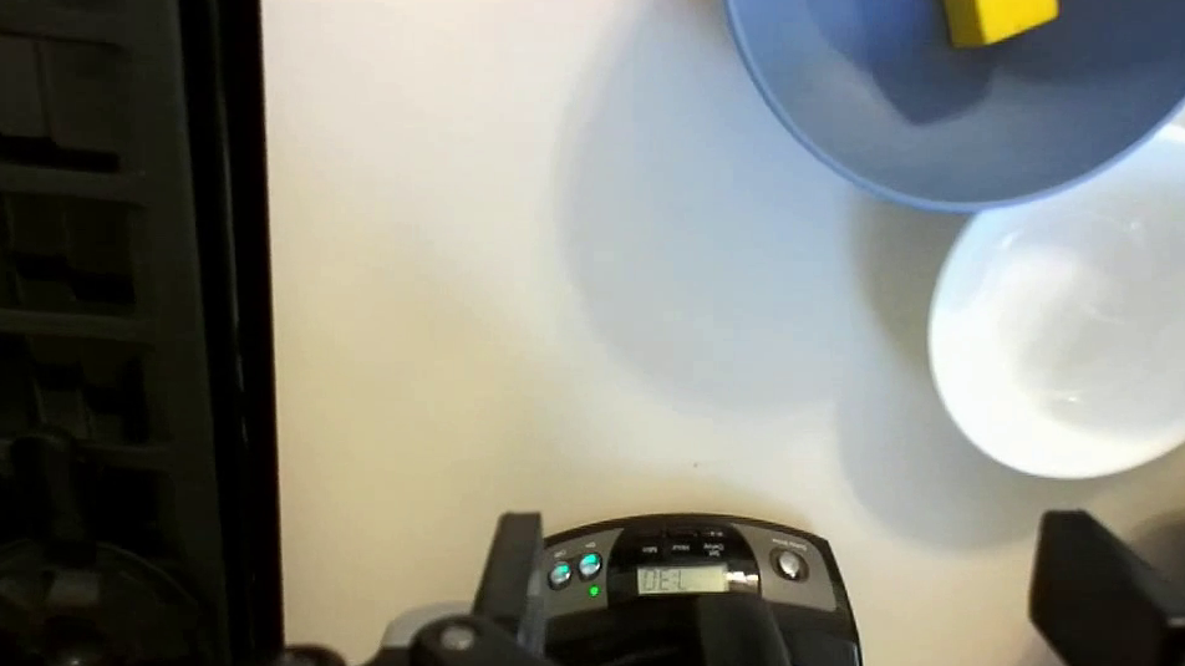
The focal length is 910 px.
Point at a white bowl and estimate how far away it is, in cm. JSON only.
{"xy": [1108, 295], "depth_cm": 37.3}
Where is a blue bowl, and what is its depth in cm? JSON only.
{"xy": [965, 130], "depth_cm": 33.8}
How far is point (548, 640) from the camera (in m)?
0.370
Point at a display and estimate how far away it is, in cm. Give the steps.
Position in the image: (660, 581)
Edges: (638, 581), (726, 578)
Size in pixels = √((726 − 638)² + (581 − 578)²) = 88 px
Physical size ≈ 3.6 cm
Distance = focal length × physical size / size in pixels = 910 × 3.6 / 88 = 37.2 cm
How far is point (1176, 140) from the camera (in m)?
0.333
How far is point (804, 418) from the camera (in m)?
0.392
